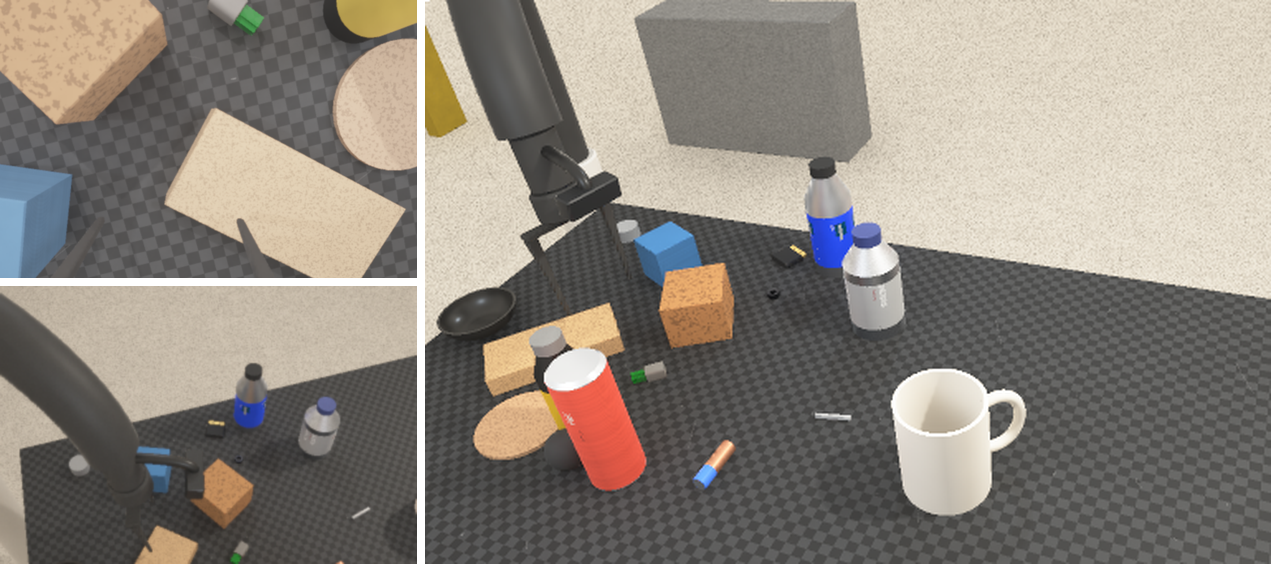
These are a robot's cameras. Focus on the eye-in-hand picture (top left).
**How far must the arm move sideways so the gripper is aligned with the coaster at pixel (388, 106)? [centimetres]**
Right by 16 cm

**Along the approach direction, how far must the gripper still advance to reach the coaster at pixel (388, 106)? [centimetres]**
4 cm

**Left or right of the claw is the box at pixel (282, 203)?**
Right

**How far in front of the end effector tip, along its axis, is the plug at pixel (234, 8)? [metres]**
0.04 m

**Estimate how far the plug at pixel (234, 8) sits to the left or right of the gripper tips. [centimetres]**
Right by 4 cm

